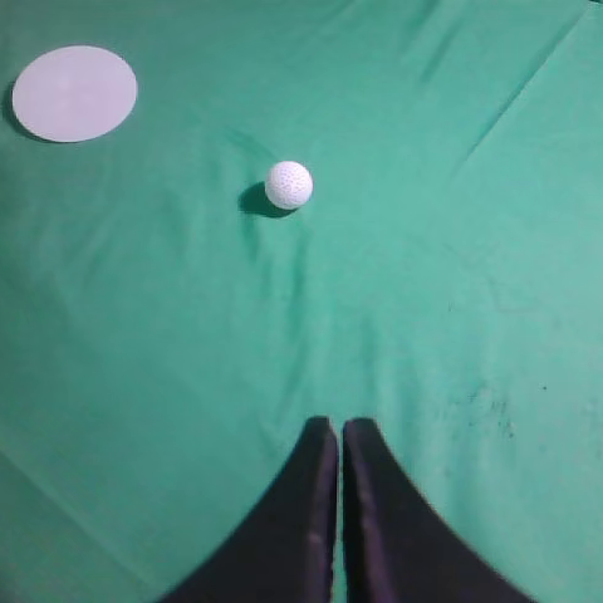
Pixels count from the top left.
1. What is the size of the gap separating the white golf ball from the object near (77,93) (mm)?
187 mm.
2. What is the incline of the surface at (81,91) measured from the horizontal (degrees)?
4°.
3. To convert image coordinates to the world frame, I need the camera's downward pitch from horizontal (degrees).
60°.
